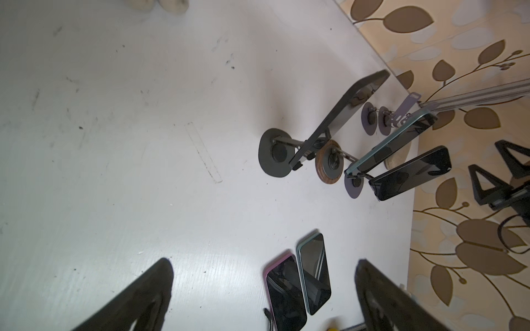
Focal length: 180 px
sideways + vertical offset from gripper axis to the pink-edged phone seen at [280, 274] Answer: It's 2.9 centimeters right and 21.9 centimeters down.
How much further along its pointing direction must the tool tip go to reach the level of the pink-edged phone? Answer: 14.6 centimeters in the pointing direction.
